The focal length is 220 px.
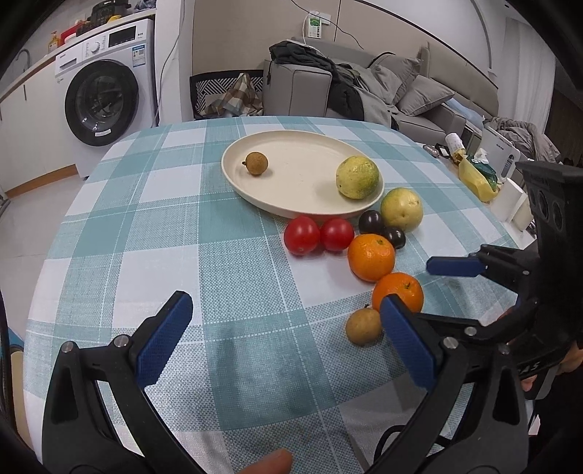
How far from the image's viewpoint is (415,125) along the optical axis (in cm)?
107.0

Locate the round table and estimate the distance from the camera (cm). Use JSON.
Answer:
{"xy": [145, 233], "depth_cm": 19.0}

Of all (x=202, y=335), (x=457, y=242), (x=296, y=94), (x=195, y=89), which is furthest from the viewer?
(x=195, y=89)

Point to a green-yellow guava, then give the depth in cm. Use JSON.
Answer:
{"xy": [357, 177], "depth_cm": 22.0}

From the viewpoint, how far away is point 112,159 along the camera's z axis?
11.39 inches

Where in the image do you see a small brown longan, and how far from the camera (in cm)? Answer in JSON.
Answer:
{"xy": [257, 163], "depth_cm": 24.7}

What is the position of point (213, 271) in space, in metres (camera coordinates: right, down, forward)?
(-0.058, 0.035, 0.172)

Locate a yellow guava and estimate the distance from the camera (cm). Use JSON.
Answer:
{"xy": [402, 209], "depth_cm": 19.4}

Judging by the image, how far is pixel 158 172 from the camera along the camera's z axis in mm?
266

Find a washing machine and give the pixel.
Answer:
(106,98)

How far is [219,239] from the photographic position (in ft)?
0.646

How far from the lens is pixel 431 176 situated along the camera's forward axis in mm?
348

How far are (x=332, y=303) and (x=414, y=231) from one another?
0.144 m

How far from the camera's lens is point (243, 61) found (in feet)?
4.048

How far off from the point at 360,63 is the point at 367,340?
1834mm

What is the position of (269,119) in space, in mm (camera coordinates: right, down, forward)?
(-33, -231, 436)

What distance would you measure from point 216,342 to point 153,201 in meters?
0.175

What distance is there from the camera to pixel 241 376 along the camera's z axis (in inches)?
4.65

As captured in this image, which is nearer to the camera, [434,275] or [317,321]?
[317,321]

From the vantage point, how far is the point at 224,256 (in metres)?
0.185

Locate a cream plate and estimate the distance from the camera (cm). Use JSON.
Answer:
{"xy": [299, 197], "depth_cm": 24.5}

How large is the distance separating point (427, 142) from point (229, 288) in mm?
1527

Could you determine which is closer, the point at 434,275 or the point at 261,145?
the point at 434,275
